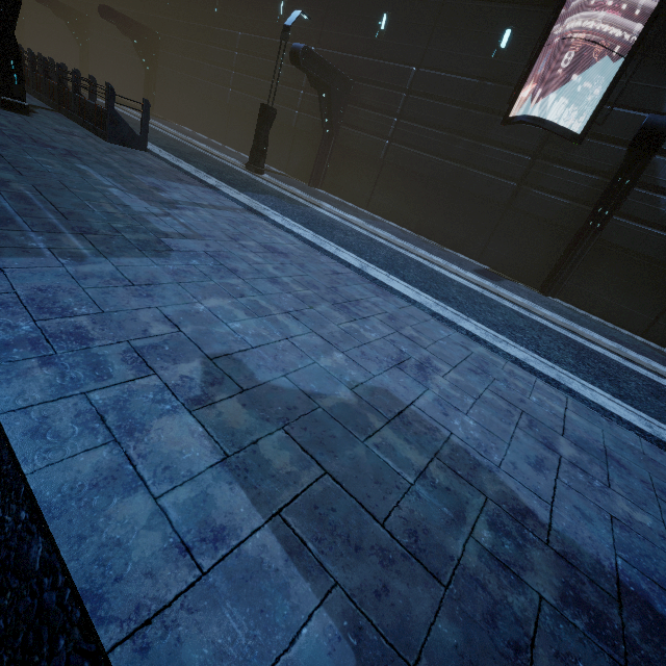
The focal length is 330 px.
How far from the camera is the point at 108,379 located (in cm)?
208

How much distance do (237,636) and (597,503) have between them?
2882 millimetres

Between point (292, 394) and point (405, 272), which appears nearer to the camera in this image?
point (292, 394)

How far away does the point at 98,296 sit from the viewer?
2797 millimetres

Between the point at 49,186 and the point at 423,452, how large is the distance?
5.81m

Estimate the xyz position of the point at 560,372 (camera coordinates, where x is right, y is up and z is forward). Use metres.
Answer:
(3.55, -0.61, 5.20)

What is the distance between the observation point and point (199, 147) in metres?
15.5

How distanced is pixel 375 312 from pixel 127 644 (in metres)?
4.01

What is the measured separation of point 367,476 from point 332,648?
901 millimetres

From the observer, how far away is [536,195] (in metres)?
12.1

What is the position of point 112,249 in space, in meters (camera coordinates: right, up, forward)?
(-2.39, 0.91, 3.62)

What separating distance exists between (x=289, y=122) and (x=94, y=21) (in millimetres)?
25830

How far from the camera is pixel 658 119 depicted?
7594mm

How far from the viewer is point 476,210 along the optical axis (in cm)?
1361

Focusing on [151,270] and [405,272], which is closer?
[151,270]

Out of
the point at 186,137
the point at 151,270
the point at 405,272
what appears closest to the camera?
the point at 151,270

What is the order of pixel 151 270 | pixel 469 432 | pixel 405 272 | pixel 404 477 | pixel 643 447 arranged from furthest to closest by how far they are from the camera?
pixel 405 272 → pixel 643 447 → pixel 151 270 → pixel 469 432 → pixel 404 477

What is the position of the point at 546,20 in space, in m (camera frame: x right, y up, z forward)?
(7.25, 10.61, 11.30)

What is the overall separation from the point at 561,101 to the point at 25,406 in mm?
15708

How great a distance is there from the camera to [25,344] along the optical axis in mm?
2092

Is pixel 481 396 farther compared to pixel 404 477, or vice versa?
pixel 481 396

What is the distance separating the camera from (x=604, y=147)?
35.6ft

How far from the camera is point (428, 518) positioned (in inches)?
78.6
